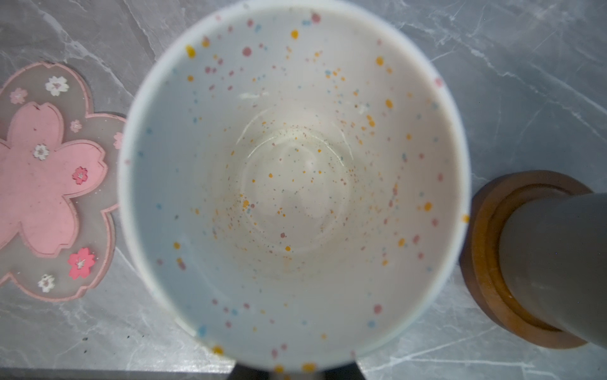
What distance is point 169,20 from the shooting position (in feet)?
0.539

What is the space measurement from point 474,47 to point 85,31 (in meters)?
0.303

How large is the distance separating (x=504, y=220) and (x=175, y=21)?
0.901 feet

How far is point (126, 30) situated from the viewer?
162 millimetres

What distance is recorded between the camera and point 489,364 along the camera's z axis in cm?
14.4

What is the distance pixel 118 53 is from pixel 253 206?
15.0cm

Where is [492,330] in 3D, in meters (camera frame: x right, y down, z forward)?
(0.136, 0.094, 0.147)

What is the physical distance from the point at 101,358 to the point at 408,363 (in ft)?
0.655

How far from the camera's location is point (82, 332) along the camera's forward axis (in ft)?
0.450

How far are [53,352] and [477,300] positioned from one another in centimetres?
28.0

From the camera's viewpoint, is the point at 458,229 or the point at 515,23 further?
the point at 515,23

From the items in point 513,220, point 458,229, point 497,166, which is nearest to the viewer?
point 458,229

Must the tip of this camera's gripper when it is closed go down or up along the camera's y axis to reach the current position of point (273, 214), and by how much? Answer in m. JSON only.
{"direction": "up", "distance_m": 0.032}

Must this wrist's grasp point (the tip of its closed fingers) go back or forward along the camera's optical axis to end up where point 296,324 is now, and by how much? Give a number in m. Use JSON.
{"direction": "back", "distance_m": 0.028}

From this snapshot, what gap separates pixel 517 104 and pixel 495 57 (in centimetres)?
3.9

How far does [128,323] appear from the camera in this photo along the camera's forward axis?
0.456 feet

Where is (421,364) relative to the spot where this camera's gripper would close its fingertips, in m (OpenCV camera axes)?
(0.085, 0.062, 0.048)

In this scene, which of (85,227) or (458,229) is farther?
(85,227)

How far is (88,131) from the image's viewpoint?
0.497 ft

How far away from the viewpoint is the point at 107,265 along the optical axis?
142mm

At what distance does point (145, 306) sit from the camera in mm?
140

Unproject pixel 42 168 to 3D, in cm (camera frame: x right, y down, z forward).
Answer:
(-17.5, -1.0, 14.7)

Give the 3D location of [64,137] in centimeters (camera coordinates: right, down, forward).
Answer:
(-16.3, -3.0, 15.0)

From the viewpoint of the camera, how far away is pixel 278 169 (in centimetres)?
14.1

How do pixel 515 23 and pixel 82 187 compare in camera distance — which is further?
pixel 515 23

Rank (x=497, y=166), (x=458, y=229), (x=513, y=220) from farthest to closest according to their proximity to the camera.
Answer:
(x=497, y=166) > (x=513, y=220) > (x=458, y=229)

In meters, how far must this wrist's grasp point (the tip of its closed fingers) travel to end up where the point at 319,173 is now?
0.076
